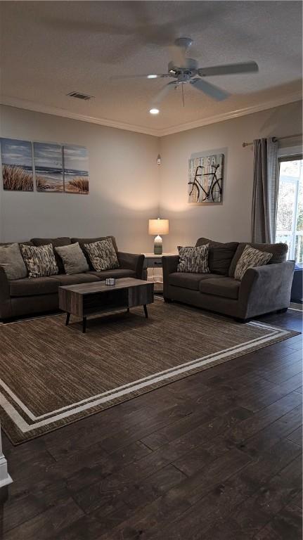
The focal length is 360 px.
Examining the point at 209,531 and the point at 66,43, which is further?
the point at 66,43

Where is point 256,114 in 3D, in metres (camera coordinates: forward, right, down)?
(4.96, 1.47, -2.15)

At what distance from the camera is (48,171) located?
17.0 ft

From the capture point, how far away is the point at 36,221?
515 centimetres

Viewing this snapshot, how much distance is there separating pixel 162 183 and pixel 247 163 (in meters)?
1.92

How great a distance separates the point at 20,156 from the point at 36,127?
1.65 feet

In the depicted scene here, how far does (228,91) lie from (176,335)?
3.02 meters

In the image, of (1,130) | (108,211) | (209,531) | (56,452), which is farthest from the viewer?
(108,211)

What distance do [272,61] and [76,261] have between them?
3.27 metres

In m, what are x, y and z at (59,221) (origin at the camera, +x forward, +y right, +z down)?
(5.40, -1.39, -0.73)

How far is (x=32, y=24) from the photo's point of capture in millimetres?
2830

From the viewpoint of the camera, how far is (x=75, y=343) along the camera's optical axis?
3447 mm

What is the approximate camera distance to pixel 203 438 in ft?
6.54

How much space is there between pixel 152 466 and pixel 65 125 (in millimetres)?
4888

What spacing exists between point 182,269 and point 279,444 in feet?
10.8

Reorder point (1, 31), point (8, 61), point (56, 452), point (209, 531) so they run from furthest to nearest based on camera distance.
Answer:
point (8, 61), point (1, 31), point (56, 452), point (209, 531)

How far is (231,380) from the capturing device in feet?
8.83

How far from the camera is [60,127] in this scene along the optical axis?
17.2 feet

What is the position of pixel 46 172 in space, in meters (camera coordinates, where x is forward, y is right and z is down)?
(5.17, -1.52, -1.41)

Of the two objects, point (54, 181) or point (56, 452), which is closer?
point (56, 452)

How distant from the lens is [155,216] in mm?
6738

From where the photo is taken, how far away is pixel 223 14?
268 centimetres
